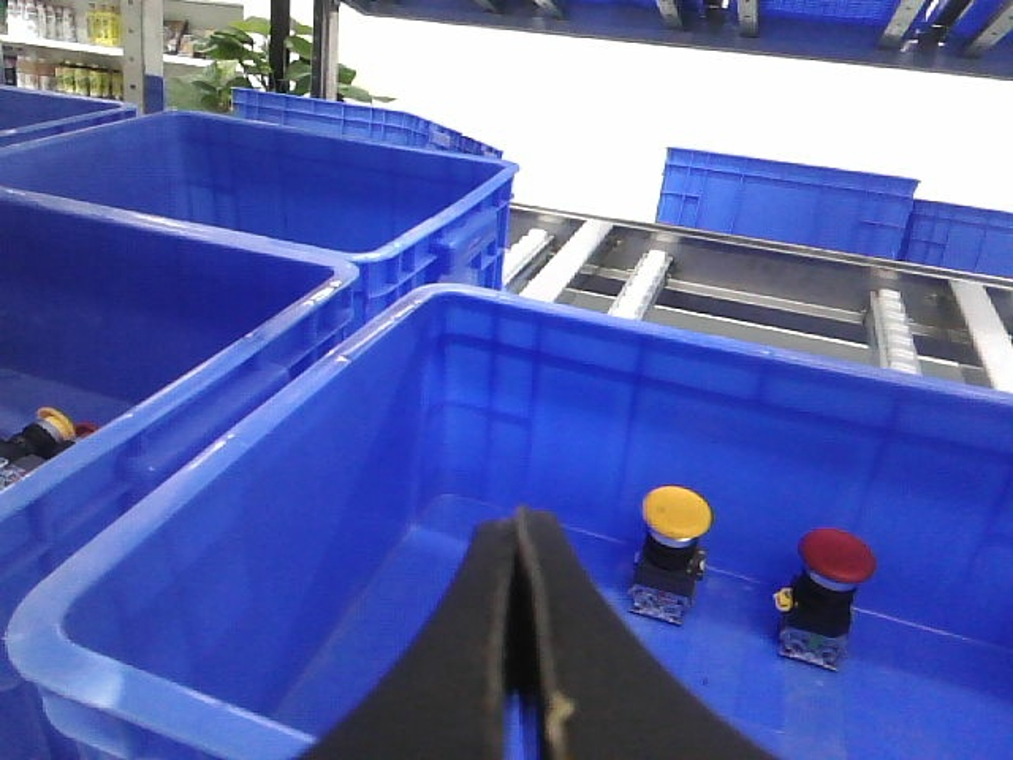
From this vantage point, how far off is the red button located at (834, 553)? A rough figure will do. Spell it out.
four hundred seven millimetres

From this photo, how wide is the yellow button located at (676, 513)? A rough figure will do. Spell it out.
thirty-seven millimetres

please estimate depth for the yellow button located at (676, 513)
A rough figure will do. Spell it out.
four hundred twenty-two millimetres

